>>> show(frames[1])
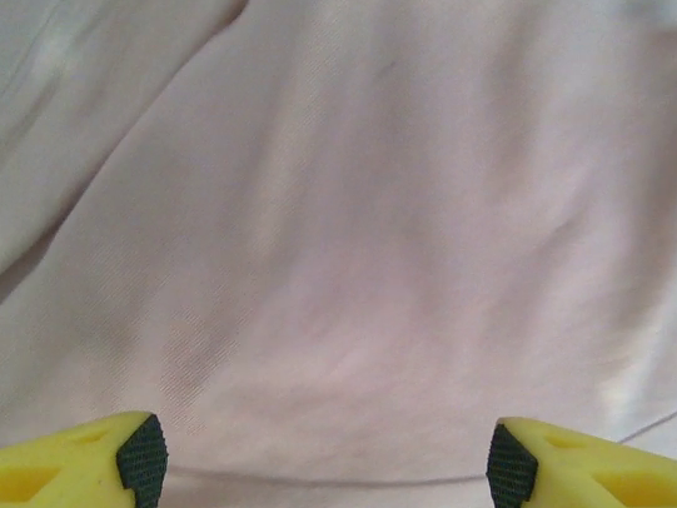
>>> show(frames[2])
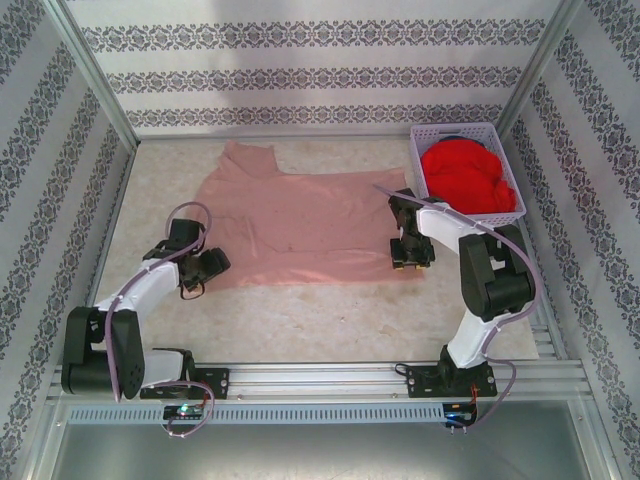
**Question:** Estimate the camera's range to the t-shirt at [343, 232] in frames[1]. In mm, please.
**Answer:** 140 millimeters.

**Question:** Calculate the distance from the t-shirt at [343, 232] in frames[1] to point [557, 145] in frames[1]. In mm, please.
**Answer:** 80 millimeters.

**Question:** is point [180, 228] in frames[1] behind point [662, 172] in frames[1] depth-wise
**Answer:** No.

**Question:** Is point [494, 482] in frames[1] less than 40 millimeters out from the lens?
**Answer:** No.

